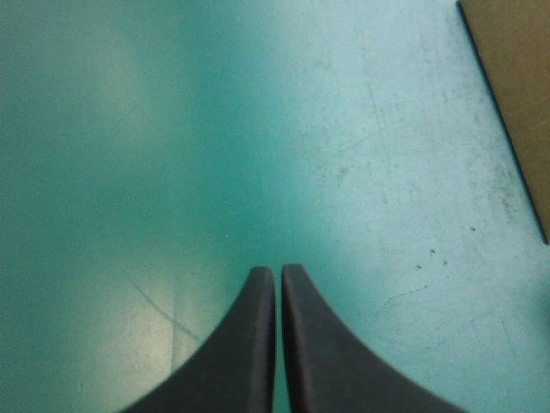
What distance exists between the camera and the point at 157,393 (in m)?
0.063

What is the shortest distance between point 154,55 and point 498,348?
0.316 metres

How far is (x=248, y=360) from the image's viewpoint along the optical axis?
7.3 cm

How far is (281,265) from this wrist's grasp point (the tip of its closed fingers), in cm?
17.5

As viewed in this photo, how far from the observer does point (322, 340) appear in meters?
0.079

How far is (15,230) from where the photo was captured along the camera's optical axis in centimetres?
32.4

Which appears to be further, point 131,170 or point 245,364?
point 131,170

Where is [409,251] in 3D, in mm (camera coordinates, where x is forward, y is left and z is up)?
(284, -91, -44)

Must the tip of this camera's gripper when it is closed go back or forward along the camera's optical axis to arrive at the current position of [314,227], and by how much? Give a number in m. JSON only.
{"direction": "forward", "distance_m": 0.174}

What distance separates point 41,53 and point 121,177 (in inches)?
5.01

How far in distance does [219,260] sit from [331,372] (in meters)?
0.237

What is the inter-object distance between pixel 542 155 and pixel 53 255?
33.9 centimetres

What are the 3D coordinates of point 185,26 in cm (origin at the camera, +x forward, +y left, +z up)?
(33.4, 6.8, 12.5)

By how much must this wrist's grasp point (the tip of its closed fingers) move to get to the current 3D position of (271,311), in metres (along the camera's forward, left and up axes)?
(-0.020, 0.002, 0.002)

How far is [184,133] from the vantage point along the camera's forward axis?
1.047 ft

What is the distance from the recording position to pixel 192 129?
0.319 meters

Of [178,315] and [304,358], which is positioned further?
[178,315]

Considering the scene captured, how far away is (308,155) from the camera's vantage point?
11.96 inches

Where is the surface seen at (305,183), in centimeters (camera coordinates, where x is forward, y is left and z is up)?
(30.1, -2.4, 0.1)

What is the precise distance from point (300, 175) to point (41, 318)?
213 mm

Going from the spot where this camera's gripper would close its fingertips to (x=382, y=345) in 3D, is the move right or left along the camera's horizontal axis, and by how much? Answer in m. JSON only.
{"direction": "right", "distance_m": 0.070}

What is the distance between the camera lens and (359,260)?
0.941ft

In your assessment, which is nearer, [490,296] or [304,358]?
[304,358]

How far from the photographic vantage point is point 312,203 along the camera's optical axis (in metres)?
0.298

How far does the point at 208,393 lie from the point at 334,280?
0.232 meters
